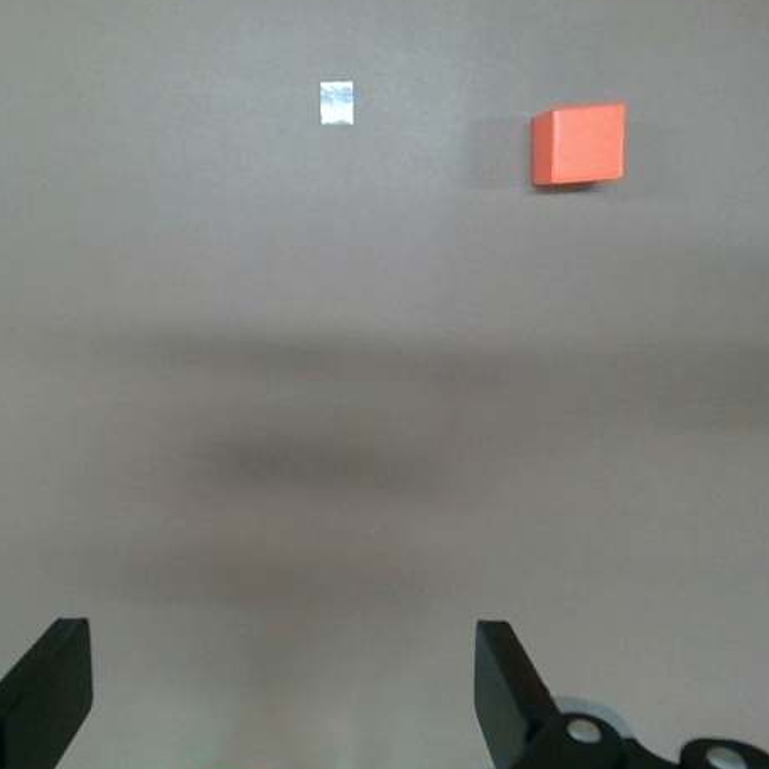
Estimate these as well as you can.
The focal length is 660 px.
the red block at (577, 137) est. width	6.0 cm
